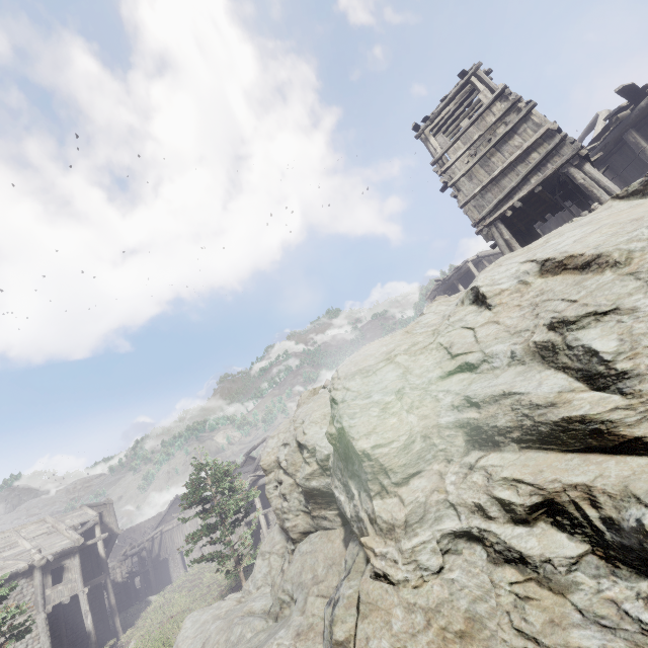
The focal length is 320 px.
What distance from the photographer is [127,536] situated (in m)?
67.9

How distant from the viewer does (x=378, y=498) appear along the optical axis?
4508 mm

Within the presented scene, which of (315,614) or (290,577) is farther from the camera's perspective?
(290,577)

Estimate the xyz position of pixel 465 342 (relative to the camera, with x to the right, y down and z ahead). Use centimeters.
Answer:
(219, 29, 503)

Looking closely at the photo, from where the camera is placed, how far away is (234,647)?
8453 mm

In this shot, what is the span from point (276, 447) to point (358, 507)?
25.1 ft

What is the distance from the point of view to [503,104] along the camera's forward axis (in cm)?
1186

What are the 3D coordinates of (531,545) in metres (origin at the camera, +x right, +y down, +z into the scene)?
(2.22, 2.37, 3.47)

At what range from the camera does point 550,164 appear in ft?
35.4

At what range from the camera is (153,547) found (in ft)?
128

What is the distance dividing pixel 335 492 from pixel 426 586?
115 inches

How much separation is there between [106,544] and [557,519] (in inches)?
1491

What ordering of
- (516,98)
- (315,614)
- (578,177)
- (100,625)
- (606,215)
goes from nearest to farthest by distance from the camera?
1. (606,215)
2. (315,614)
3. (578,177)
4. (516,98)
5. (100,625)

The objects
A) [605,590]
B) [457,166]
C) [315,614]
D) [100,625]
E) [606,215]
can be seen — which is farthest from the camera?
[100,625]

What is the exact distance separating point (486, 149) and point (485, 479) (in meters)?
12.4

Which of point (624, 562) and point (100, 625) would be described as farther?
point (100, 625)

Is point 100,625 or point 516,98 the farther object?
point 100,625

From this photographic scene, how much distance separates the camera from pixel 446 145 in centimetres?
1339

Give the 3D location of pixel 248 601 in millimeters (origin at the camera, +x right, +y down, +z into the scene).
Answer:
(-2565, 9449, 11016)

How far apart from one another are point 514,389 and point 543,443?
667 mm

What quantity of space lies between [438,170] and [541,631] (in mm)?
14218

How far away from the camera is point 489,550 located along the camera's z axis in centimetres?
380

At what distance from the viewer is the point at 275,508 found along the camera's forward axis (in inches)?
429
